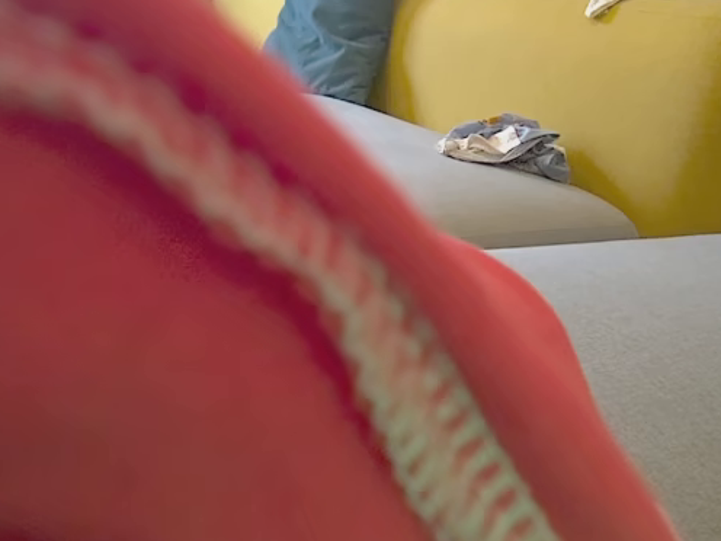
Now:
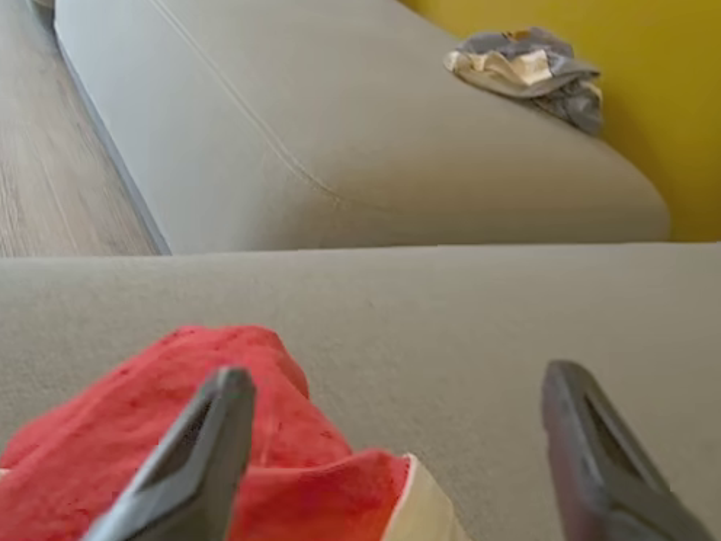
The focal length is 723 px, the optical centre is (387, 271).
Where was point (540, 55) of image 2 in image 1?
[510, 131]
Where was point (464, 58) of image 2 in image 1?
[451, 143]
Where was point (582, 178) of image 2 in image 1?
[552, 205]
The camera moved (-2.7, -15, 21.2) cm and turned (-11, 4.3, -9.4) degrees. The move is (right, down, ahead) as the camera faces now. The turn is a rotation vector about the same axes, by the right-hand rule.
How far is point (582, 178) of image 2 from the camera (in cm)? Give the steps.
Same point in image 1: (552, 205)
Lens distortion: small
Corrected for the turn = (552, 205) rotated by (11, -4.3, 9.4) degrees = (521, 88)
Disparity in y = 88 - 178 = -90 px
Pixels from centre = 88 - 271 = -183 px
Depth = (focal length · move down - pixels from centre · move ahead) / disparity = (723 · (-15) - (-183) · 21.2) / (-90) = (-10845 - (-3879.6)) / (-90) = -6965.4 / (-90) = 77.4 cm
